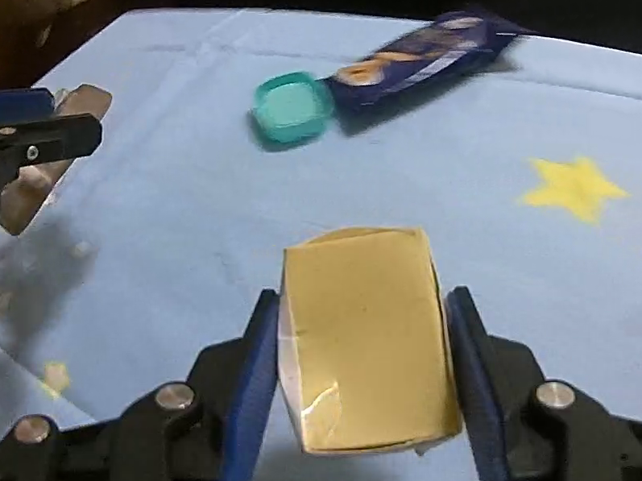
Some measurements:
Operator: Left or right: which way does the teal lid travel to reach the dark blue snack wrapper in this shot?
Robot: Right
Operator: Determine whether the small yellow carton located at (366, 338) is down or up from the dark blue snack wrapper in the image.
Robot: Down
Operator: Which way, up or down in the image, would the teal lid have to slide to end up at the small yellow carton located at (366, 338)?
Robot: Down
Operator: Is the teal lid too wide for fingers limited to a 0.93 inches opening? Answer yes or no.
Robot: Yes
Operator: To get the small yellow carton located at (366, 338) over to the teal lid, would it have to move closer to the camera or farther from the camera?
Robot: Farther
